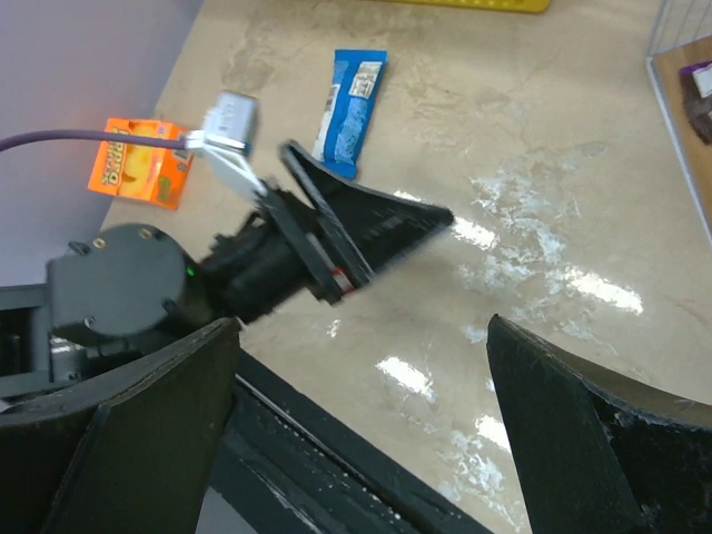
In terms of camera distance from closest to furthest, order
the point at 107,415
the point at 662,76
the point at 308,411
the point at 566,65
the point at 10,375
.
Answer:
1. the point at 107,415
2. the point at 10,375
3. the point at 662,76
4. the point at 566,65
5. the point at 308,411

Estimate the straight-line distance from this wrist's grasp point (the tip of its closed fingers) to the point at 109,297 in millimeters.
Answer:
130

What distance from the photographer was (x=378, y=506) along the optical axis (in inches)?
15.87

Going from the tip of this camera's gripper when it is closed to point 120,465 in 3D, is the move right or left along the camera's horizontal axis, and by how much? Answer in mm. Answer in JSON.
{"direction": "left", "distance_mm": 42}

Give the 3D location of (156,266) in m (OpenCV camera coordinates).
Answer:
(-0.101, -0.004, 0.211)

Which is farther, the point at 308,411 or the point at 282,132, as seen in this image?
the point at 282,132

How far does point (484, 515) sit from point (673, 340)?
0.681ft

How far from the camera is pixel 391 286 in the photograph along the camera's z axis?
0.434m

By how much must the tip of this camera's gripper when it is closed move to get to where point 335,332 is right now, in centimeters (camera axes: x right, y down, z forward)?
(-2.9, 4.2, 30.3)

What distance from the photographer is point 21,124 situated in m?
0.535

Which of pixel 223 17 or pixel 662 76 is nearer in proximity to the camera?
pixel 662 76

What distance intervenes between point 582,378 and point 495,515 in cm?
33.6

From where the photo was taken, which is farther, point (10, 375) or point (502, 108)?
point (502, 108)

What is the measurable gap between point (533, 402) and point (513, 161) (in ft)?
1.103

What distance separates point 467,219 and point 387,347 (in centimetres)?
14.4

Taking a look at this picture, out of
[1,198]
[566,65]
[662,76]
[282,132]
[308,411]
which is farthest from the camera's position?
[1,198]

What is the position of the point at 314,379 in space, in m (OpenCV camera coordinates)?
(-0.052, 0.110, 0.455)

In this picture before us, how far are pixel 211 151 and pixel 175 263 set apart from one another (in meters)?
0.107

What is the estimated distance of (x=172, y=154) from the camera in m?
0.553

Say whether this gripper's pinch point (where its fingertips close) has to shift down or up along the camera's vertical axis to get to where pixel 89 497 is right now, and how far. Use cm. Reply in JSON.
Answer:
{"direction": "down", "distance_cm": 1.8}

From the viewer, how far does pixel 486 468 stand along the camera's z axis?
37.2cm

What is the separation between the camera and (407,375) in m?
0.414

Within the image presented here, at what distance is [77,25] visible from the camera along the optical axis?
537mm

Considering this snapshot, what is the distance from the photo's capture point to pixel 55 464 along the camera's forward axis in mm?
61

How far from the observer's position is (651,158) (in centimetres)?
35.4

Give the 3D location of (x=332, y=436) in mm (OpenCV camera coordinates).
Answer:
(-33, 163, 437)

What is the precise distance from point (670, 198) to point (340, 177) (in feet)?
0.872
